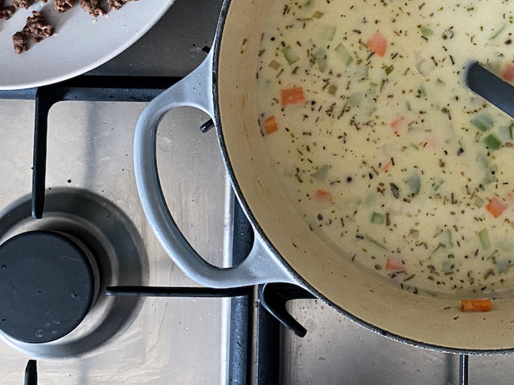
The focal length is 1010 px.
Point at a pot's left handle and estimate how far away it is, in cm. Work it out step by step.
Pixel: (156, 202)
Endpoints: (155, 98), (224, 285)
Span in pixels = sqrt((224 - 155)^2 + (285 - 98)^2) = 199 px
Physical span ≈ 9.6 cm
Depth = focal length * physical span / span in pixels = 1010 * 9.6 / 199 = 48.7 cm
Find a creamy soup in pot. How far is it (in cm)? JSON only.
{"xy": [415, 100], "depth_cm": 55.3}
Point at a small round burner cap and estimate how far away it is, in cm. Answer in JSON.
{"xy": [37, 286], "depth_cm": 53.9}
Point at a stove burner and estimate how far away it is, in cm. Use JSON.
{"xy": [59, 274], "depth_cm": 54.0}
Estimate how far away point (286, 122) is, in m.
0.554
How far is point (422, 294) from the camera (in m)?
0.560
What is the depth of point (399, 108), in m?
0.553
